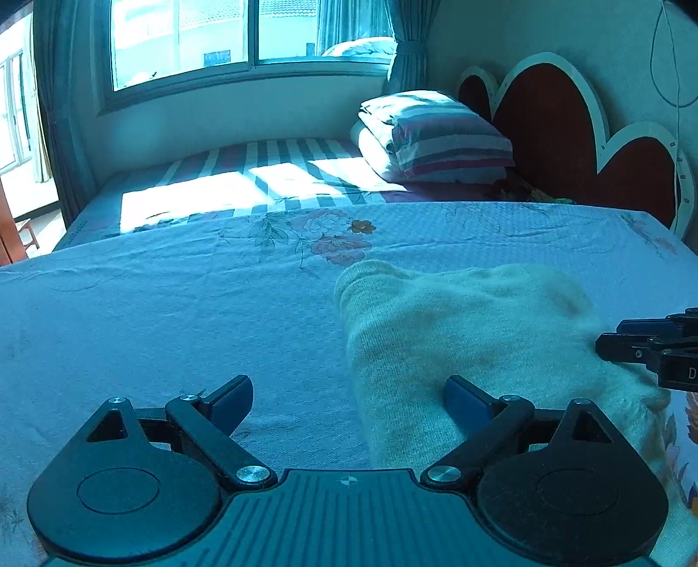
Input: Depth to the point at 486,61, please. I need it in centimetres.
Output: 130 centimetres
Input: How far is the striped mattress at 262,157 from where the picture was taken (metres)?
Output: 1.41 metres
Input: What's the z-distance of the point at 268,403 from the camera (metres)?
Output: 0.19 metres
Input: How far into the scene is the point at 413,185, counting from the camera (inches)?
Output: 46 inches
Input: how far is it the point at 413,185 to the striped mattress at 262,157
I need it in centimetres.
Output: 75 centimetres
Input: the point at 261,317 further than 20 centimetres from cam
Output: yes
